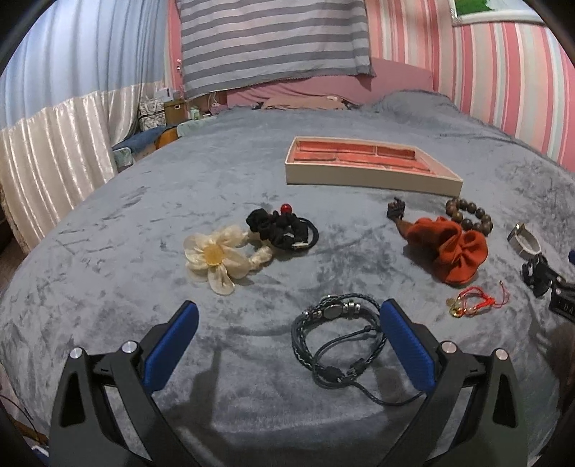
I need the actual distance from the point at (186, 97) to the point at (239, 215), not the on-screen one. Tell me briefly.

approx 2153 millimetres

What's the straight distance from the point at (131, 144) over to the point at (179, 155)? Tell me briefly.

Approximately 1238 millimetres.

Please identify which of the point at (186, 97) and the point at (293, 202) is nearest the camera. Tell me briefly.

The point at (293, 202), by the look of it.

What's the depth to the point at (258, 165)? Answer in a sentence.

I'd estimate 443 millimetres.

The point at (258, 165) is how far from the point at (293, 202)? Tell me briefly.

roughly 184 millimetres

Depth comparison between the point at (131, 144) and the point at (367, 266): which is farther? Answer in a sentence.

The point at (131, 144) is farther.

How far into the scene is the point at (239, 215), counting from the camera? Answer in a sentence.

Its depth is about 283 millimetres.

